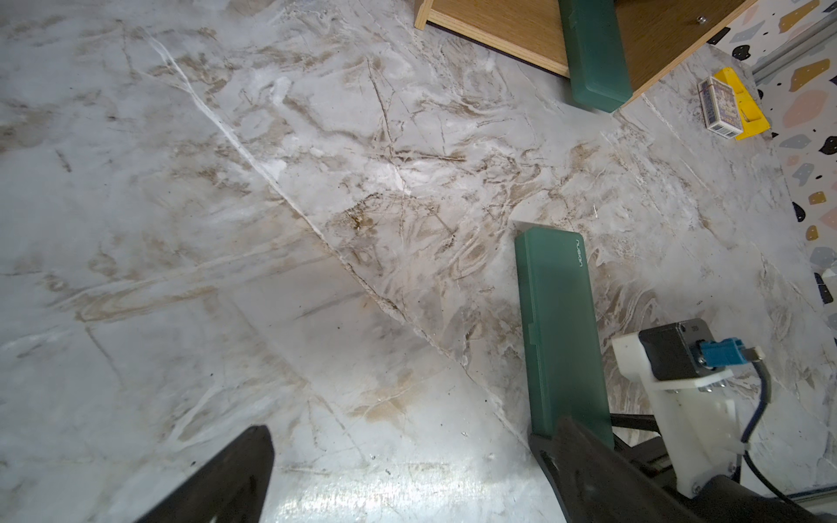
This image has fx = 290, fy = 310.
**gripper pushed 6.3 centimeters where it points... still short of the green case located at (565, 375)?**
yes

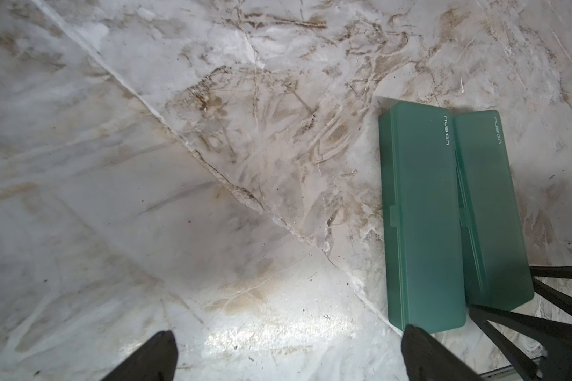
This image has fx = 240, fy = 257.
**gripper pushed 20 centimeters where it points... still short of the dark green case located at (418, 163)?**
no

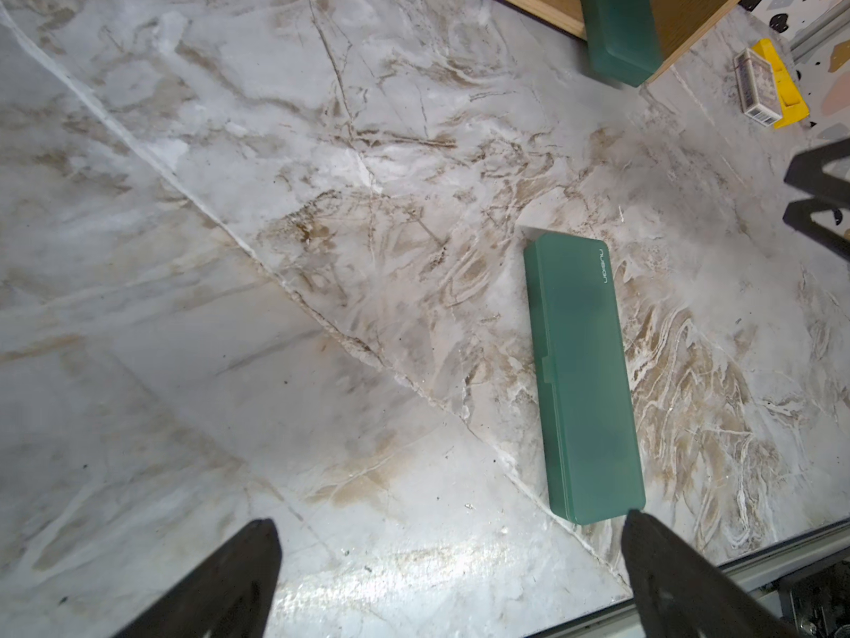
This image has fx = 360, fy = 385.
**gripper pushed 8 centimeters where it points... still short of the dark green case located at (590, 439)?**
yes

